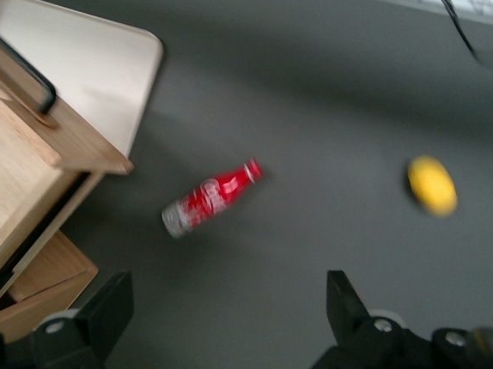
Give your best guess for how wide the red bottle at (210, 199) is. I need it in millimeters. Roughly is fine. roughly 57 millimetres
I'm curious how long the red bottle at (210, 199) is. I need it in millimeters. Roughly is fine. roughly 199 millimetres
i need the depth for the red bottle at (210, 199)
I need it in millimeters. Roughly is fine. roughly 550 millimetres
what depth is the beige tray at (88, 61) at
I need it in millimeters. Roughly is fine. roughly 625 millimetres
